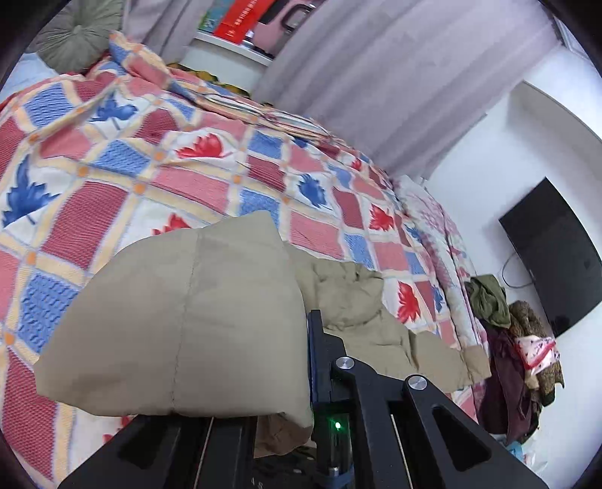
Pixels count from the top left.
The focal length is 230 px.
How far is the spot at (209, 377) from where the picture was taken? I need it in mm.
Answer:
58
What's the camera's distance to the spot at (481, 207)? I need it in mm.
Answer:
1052
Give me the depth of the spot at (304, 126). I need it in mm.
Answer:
702
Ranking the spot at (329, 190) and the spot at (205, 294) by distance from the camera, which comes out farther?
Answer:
spot at (329, 190)
